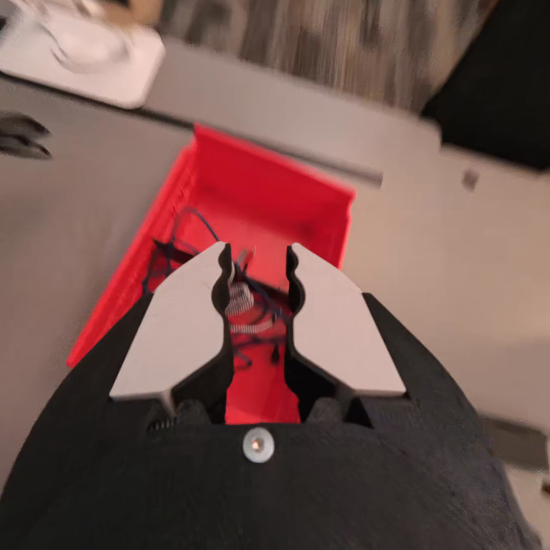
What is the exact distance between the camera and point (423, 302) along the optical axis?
437 millimetres

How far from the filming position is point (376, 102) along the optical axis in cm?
153.8

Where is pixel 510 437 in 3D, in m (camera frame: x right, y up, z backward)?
(0.346, -0.238, -0.423)

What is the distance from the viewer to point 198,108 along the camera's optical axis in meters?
0.43

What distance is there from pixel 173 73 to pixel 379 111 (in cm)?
39.4

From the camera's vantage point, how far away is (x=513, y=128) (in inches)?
25.94

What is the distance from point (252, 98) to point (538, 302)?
0.65 metres

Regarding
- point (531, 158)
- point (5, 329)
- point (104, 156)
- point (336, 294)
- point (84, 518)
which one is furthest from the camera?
point (531, 158)

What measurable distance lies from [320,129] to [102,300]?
0.45 metres

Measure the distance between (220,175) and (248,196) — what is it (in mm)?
50

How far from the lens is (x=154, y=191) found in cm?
37.9

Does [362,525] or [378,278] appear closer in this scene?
[362,525]

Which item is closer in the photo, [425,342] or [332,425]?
[332,425]

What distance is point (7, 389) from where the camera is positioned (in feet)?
0.94

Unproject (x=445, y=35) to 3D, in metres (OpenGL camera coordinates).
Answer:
(1.206, 1.703, -1.841)

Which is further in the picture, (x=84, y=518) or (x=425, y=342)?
(x=425, y=342)

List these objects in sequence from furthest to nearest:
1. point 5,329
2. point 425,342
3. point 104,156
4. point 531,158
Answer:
point 531,158, point 425,342, point 104,156, point 5,329

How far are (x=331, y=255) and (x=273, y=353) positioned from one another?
0.482ft

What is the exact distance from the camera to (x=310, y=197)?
35.8cm

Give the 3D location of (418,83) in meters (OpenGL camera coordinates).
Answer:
(0.903, 1.219, -1.654)

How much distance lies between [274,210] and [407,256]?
239 millimetres

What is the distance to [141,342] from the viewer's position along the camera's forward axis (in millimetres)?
75

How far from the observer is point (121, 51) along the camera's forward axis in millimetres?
412
